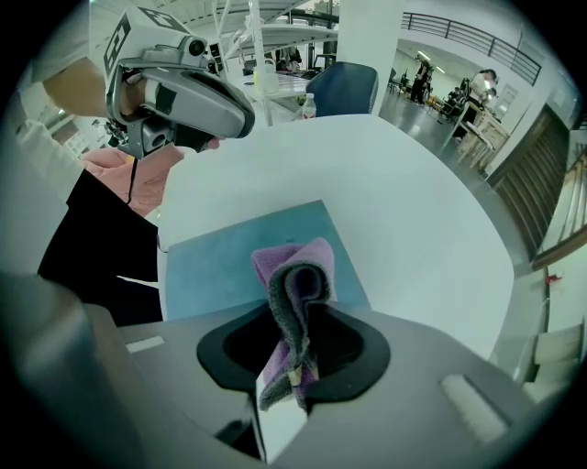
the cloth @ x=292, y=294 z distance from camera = 8.1 centimetres.
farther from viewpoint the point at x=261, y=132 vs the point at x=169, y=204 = The point at x=261, y=132.
